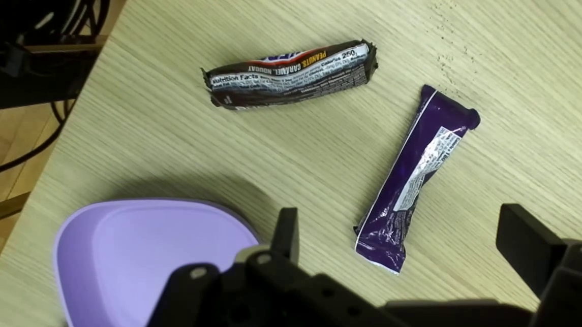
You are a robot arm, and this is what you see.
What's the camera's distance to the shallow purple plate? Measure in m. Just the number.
0.340
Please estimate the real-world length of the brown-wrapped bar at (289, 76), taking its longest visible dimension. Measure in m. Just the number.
0.121
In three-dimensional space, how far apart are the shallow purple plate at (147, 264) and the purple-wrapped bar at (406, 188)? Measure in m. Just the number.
0.244
